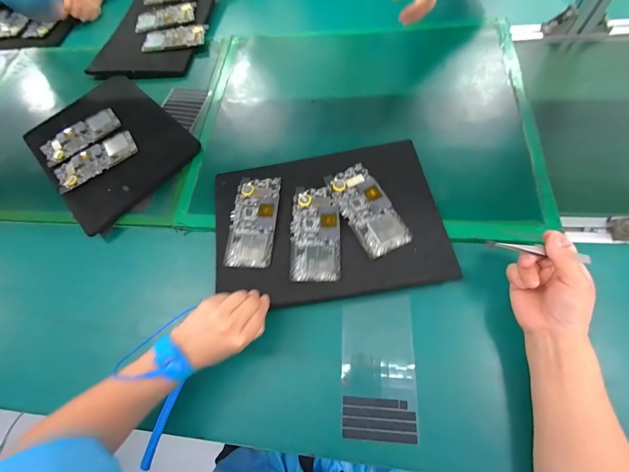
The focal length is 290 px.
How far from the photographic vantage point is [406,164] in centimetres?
47.1

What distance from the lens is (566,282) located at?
313mm

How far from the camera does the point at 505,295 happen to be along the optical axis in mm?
379

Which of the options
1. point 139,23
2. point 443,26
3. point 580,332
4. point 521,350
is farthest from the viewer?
point 139,23

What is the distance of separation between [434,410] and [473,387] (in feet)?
0.208

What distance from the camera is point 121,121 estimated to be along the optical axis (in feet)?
1.906

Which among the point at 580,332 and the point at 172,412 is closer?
the point at 580,332

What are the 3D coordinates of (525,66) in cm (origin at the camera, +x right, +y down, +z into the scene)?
(44.4, -35.6, 60.9)

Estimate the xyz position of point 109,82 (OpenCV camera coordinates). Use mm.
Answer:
(-443, -332, 625)

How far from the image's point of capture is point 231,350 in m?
0.327

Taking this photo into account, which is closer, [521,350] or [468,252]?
[521,350]

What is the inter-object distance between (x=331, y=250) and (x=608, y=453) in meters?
0.341

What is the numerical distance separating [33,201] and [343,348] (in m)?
0.790

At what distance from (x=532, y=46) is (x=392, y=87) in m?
0.279

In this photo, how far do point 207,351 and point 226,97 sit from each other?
49.3 cm

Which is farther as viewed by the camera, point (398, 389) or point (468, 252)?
point (468, 252)

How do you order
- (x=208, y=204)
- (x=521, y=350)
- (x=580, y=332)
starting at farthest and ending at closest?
(x=208, y=204) → (x=521, y=350) → (x=580, y=332)

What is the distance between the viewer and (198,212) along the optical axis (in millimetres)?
506

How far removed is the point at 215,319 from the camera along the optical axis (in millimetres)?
326

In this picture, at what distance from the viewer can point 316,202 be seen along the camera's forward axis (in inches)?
17.98

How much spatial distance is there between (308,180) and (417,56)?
440mm

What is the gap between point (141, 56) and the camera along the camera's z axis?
2.134 feet

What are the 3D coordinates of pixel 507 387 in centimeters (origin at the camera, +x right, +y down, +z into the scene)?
(23.8, 18.6, 35.6)
